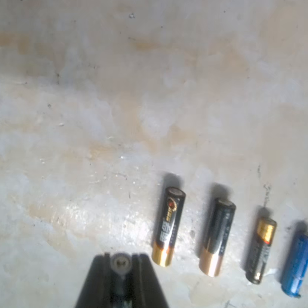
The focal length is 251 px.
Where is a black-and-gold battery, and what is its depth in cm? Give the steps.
Location: (167, 226)
Opposite edges: (159, 265), (176, 187)
Size in the image = √((176 - 159)² + (265 - 187)²) = 80 px
Real size ≈ 5.1 cm
Depth = focal length · real size / size in the image = 251 · 5.1 / 80 = 16.0 cm
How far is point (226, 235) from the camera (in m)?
0.163
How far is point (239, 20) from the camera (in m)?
0.154
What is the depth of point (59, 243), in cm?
18.6
